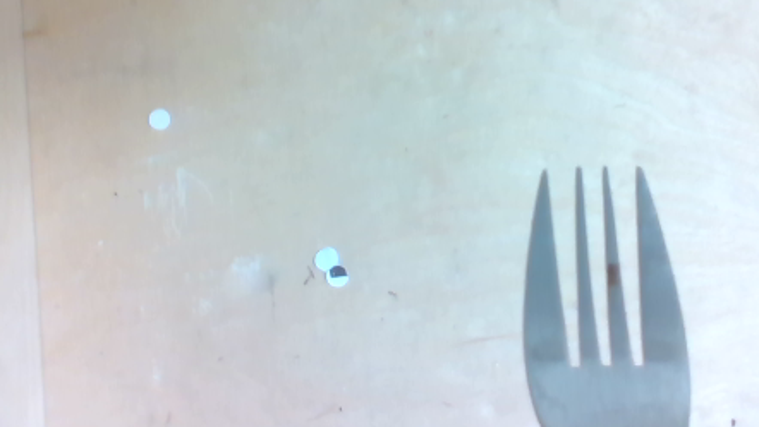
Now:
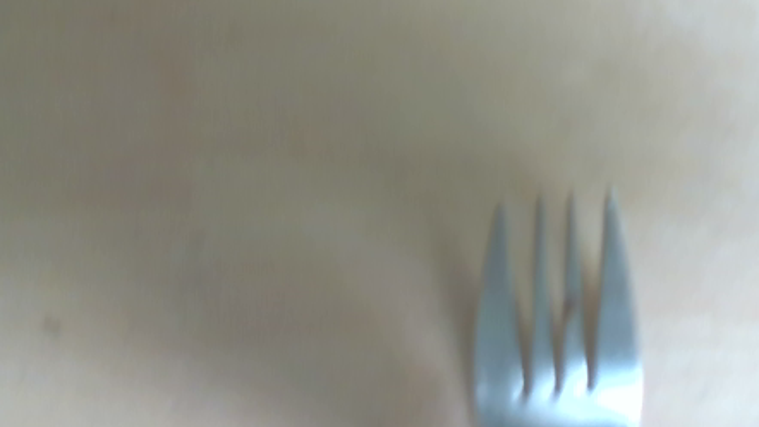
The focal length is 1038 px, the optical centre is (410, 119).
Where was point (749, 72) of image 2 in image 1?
[705, 151]
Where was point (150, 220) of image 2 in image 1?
[434, 242]
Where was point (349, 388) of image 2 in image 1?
[534, 312]
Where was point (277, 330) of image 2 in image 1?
[498, 288]
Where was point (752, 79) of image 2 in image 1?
[707, 154]
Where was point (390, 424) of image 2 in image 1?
[555, 327]
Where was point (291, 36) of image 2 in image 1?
[491, 151]
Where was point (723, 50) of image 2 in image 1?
[692, 141]
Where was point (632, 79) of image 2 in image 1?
[652, 158]
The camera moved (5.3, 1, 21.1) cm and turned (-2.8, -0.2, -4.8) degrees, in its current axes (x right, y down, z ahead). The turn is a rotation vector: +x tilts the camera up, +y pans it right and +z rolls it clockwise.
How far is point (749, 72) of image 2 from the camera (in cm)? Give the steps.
Match in image 1: (705, 151)
Lens distortion: small
Corrected for the turn = (705, 151) rotated by (2.8, 0.2, 4.8) degrees = (707, 125)
Disparity in y = 125 - 72 = 53 px
Pixels from centre = 125 - 119 = 6 px
Depth = (focal length × move down - pixels from centre × move ahead) / disparity = (1038 × 1 - 6 × 21.1) / 53 = (1038 - 126.6) / 53 = 911.4 / 53 = 17.2 cm
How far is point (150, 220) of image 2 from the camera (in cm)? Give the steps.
Match in image 1: (434, 242)
Lens distortion: small
Corrected for the turn = (434, 242) rotated by (2.8, 0.2, 4.8) degrees = (429, 193)
Disparity in x = 429 - 150 = 279 px
Pixels from centre = 429 - 410 = 19 px
Depth = (focal length × move right - pixels from centre × move ahead) / disparity = (1038 × 5.3 - 19 × 21.1) / 279 = (5501.4 - 400.9) / 279 = 5100.5 / 279 = 18.3 cm
